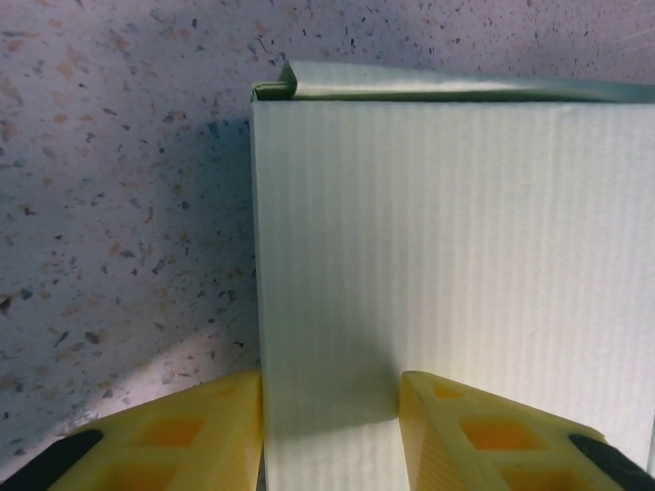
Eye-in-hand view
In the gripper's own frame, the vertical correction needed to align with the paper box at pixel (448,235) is 3 cm up.
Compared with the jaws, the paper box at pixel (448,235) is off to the right.
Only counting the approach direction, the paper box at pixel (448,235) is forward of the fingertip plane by 2 cm.
